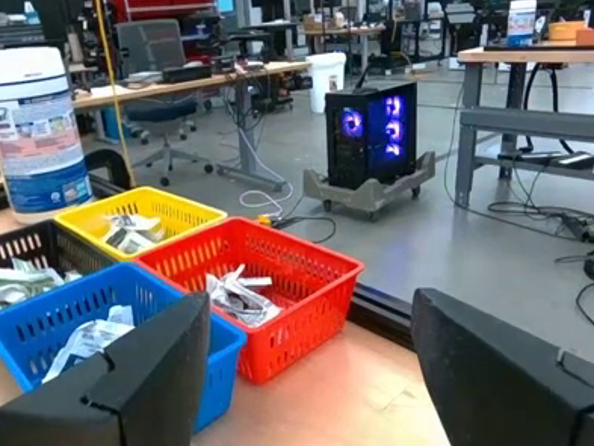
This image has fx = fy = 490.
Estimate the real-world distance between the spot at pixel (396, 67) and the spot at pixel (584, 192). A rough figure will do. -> Measured in 3D, the distance from the spot at pixel (396, 67) to the spot at pixel (584, 192) is 129 inches.
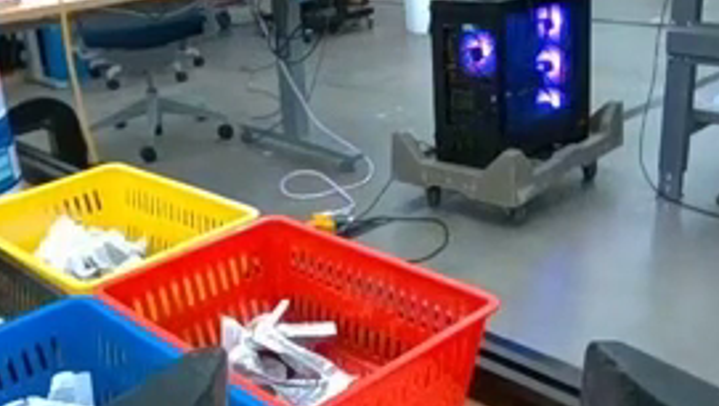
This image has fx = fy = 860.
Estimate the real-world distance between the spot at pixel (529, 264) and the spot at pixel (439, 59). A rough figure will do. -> Measured in 3D, the distance from the spot at pixel (529, 264) to the spot at pixel (439, 59) is 30 inches.
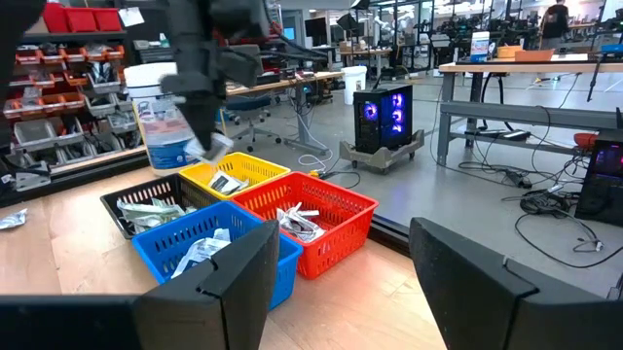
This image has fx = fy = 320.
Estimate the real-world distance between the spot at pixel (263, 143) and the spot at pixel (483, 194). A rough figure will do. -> Measured in 3D, the distance from the spot at pixel (263, 143) to the spot at pixel (483, 194) is 102 inches.
